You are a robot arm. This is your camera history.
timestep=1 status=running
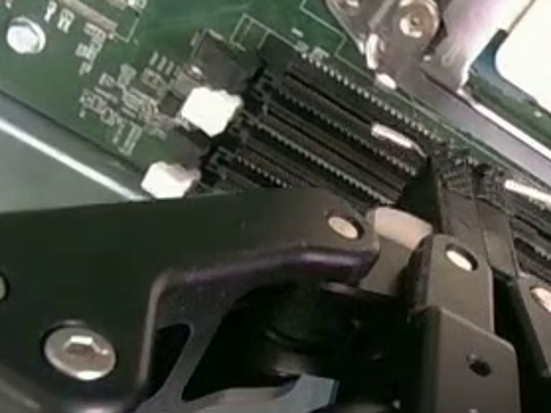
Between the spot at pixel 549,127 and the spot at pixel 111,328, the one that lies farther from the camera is the spot at pixel 549,127.
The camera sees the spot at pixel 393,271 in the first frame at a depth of 11.6cm.
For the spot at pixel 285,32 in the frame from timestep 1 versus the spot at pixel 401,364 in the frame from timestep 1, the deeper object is the spot at pixel 285,32 in the frame from timestep 1.
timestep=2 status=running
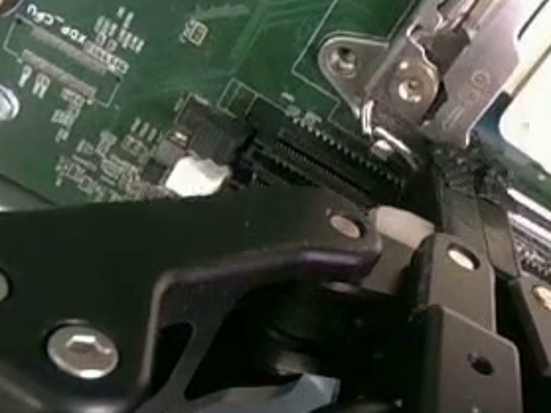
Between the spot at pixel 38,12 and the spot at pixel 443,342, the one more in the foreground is the spot at pixel 443,342.
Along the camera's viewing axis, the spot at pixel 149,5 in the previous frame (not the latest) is 16.5cm out.
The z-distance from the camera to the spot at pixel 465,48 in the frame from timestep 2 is 13.4cm.
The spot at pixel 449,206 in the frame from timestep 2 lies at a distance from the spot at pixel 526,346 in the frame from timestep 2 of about 3.4cm.
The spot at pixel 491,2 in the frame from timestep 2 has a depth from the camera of 13.0cm.
